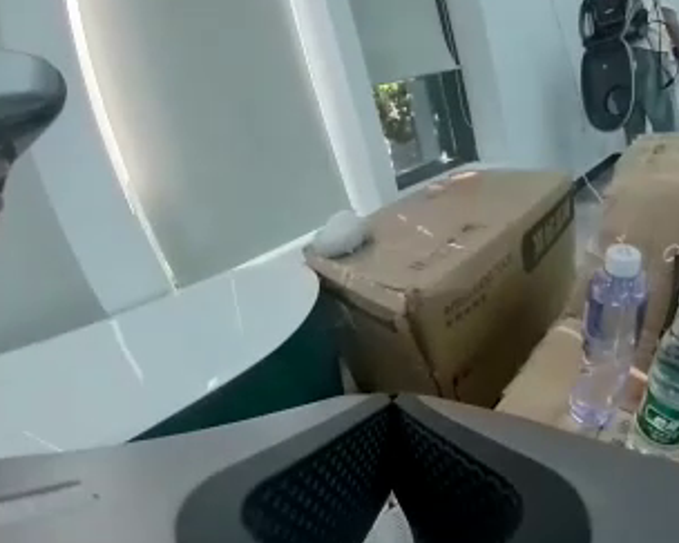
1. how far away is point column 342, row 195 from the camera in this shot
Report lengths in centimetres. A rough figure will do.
139 cm.
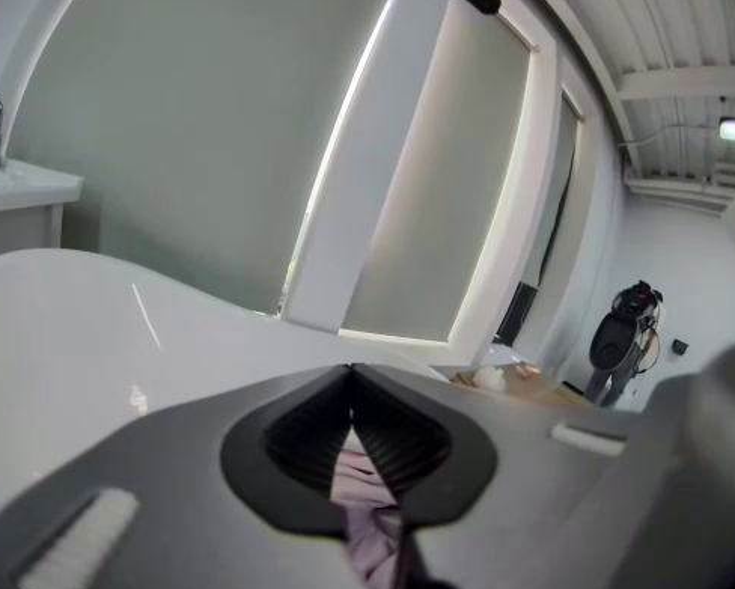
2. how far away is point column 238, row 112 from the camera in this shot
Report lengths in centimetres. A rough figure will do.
54 cm.
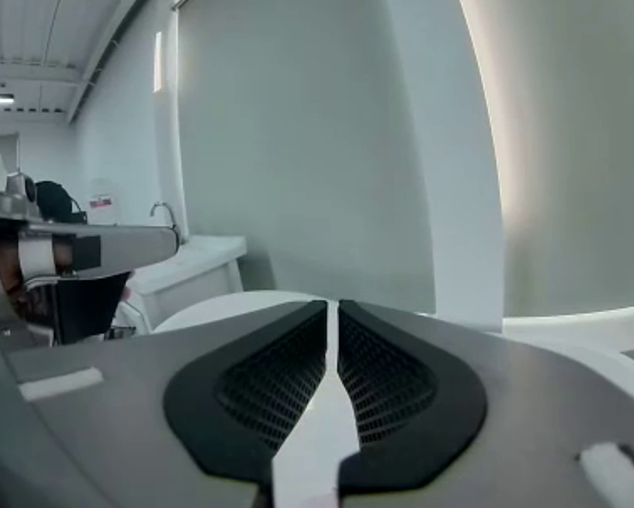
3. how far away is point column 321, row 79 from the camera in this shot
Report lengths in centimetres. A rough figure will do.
83 cm.
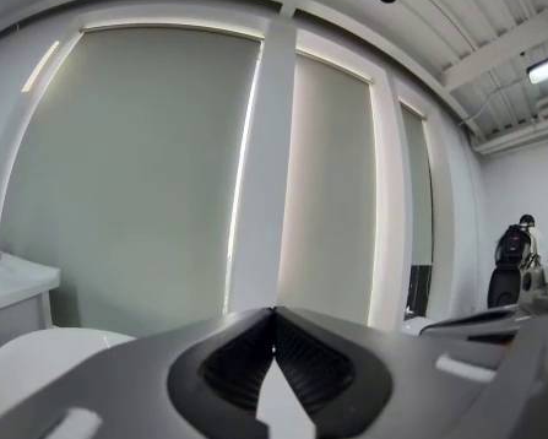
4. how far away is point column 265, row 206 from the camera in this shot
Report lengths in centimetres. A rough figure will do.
80 cm.
